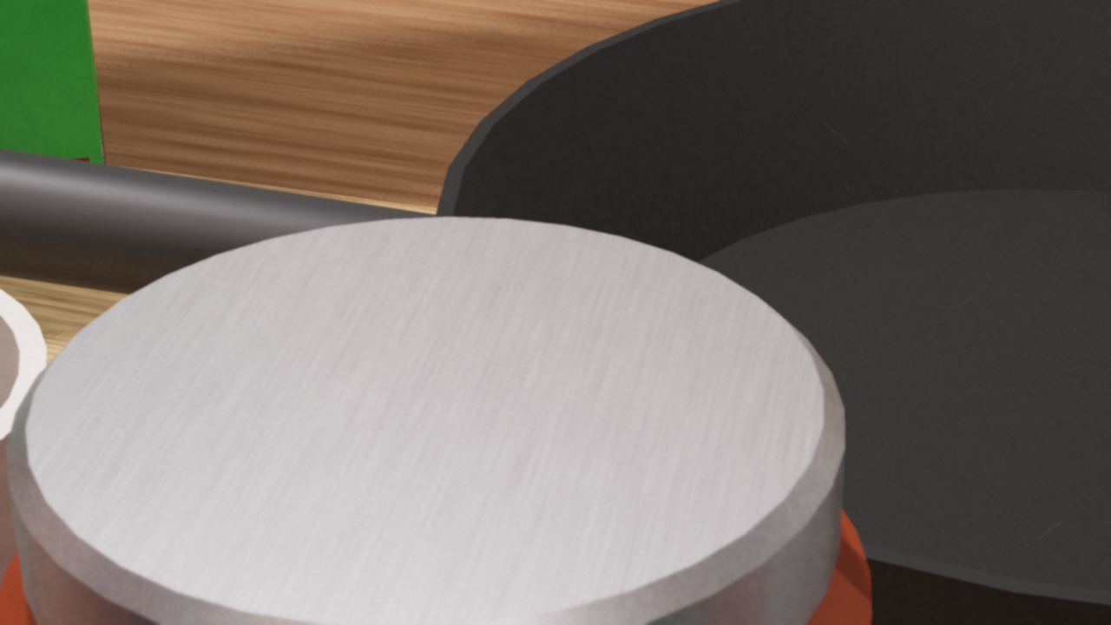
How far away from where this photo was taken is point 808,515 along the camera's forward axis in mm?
196

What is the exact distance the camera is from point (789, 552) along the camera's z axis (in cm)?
19.3

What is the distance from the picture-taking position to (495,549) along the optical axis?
0.619ft

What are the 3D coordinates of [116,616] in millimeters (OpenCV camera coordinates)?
(-35, 24, 187)

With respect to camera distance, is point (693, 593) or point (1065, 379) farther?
point (1065, 379)

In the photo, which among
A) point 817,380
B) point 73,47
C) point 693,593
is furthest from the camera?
point 73,47

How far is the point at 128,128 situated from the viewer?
1.807 feet

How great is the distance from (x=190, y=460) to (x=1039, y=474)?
233 mm

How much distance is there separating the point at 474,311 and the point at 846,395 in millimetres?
213

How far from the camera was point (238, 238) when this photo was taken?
1.289ft

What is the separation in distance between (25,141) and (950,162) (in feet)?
0.641

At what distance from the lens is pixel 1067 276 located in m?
0.468

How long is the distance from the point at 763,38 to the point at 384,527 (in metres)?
0.315

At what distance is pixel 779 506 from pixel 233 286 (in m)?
0.064

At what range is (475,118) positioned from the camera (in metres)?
0.553

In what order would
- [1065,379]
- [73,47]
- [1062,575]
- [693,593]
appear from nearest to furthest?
1. [693,593]
2. [1062,575]
3. [1065,379]
4. [73,47]

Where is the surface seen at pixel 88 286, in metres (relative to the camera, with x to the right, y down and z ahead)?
(-0.080, -0.005, 0.398)

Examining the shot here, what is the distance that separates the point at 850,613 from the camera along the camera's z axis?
0.211 m

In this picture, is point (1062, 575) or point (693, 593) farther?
point (1062, 575)

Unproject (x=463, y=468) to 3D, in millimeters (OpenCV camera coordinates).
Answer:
(-8, 13, 199)

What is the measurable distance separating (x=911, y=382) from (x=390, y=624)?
0.264 m

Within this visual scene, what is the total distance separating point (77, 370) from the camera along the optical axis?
21.5cm
